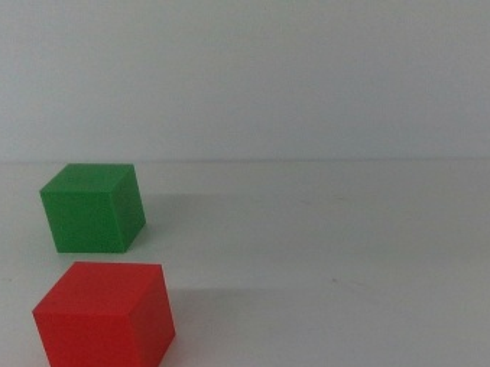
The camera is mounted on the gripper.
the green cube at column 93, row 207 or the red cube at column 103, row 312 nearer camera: the red cube
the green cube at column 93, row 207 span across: 2.8 inches
